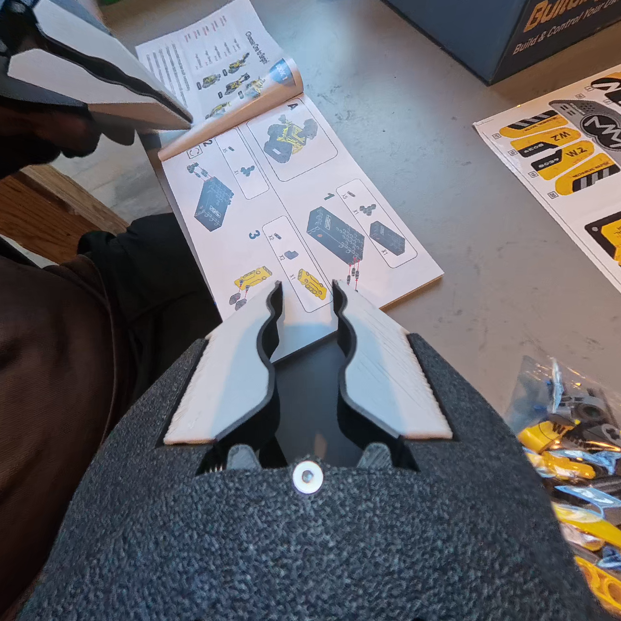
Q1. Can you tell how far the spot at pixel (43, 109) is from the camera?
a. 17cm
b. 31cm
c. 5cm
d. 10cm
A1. a

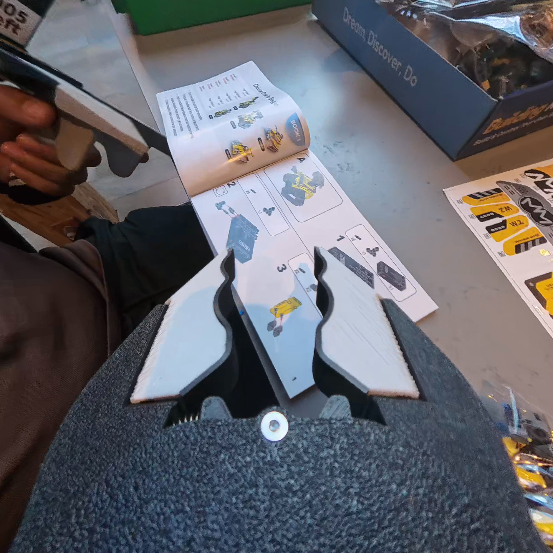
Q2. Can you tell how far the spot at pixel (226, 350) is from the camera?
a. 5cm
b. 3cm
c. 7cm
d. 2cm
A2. c

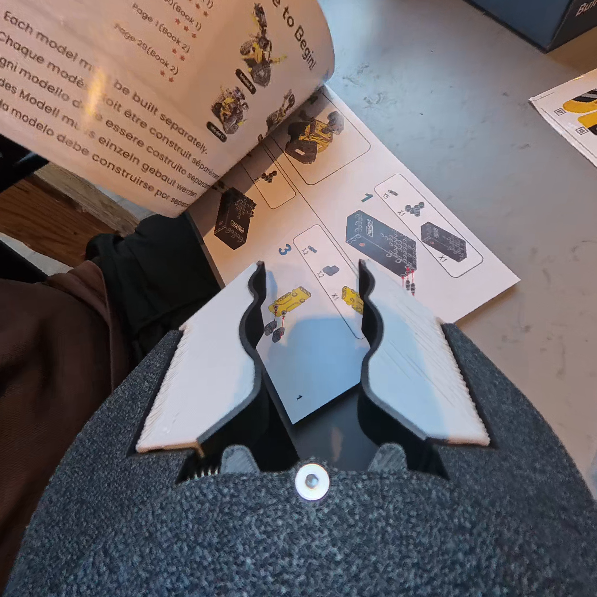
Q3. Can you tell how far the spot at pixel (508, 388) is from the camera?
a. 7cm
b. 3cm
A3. a

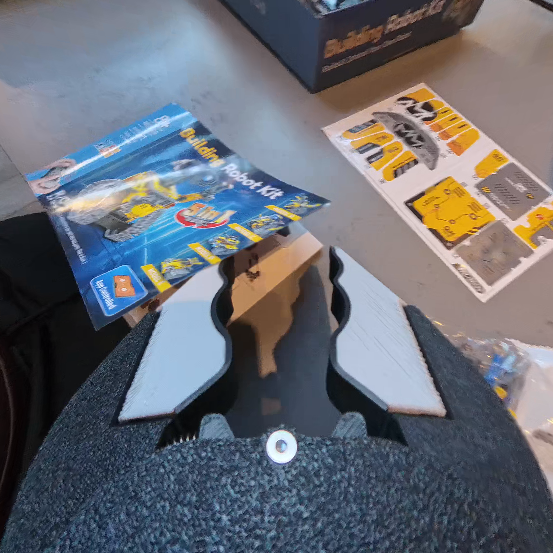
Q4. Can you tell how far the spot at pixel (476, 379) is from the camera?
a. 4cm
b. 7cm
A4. b

